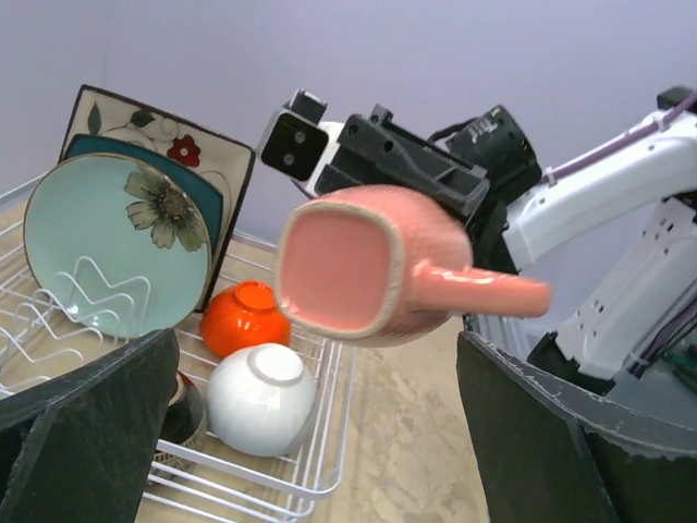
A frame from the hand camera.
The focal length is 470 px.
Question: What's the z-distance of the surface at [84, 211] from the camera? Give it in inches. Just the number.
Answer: 18.9

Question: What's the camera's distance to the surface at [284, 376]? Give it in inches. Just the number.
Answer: 17.4

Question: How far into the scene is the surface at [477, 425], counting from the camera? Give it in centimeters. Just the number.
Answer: 12.7

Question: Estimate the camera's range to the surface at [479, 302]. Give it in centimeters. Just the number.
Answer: 18.3

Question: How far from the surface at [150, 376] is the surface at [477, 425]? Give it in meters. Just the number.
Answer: 0.089

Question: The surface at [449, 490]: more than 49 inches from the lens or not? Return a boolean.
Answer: false

